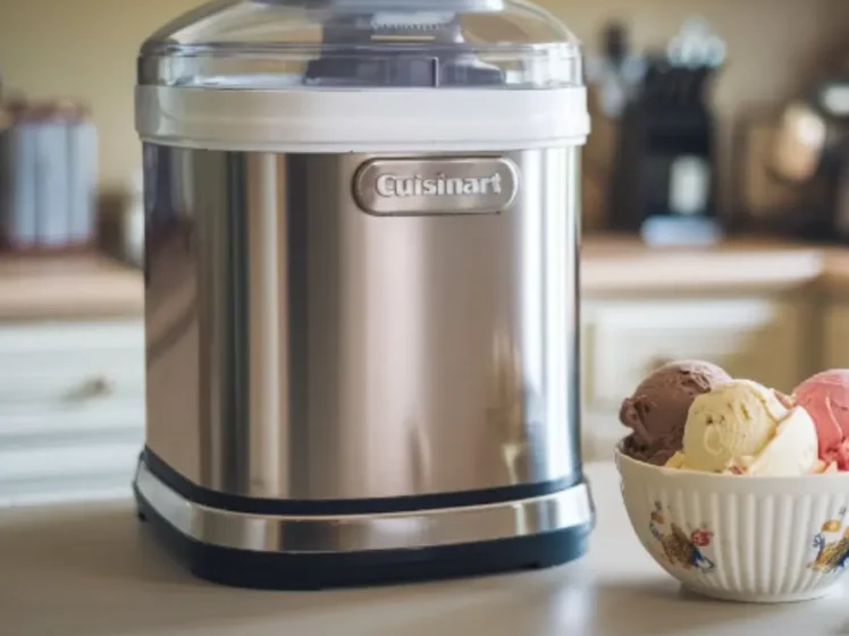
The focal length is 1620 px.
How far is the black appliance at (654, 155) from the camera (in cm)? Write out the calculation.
Edge pixels: (664, 57), (663, 217)
Physical size ≈ 29.2 cm
Size in pixels = √((664 − 663)² + (217 − 57)²) = 160 px
Depth = focal length × physical size ÷ size in pixels = 1620 × 29.2 ÷ 160 = 295.6 cm
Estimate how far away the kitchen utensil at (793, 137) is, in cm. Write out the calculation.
Edge pixels: (797, 100), (797, 184)
Physical size ≈ 15.4 cm
Size in pixels = 184 − 100 = 84 px
Depth = focal length × physical size ÷ size in pixels = 1620 × 15.4 ÷ 84 = 297.0 cm
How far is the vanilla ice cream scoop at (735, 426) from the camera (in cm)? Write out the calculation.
Edge pixels: (673, 454), (824, 466)
Physical size ≈ 9.1 cm
Size in pixels = √((824 − 673)² + (466 − 454)²) = 151 px
Depth = focal length × physical size ÷ size in pixels = 1620 × 9.1 ÷ 151 = 97.6 cm
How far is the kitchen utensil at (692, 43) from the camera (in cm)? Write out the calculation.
Edge pixels: (665, 48), (727, 48)
Physical size ≈ 11.9 cm
Size in pixels = 727 − 665 = 62 px
Depth = focal length × physical size ÷ size in pixels = 1620 × 11.9 ÷ 62 = 310.9 cm
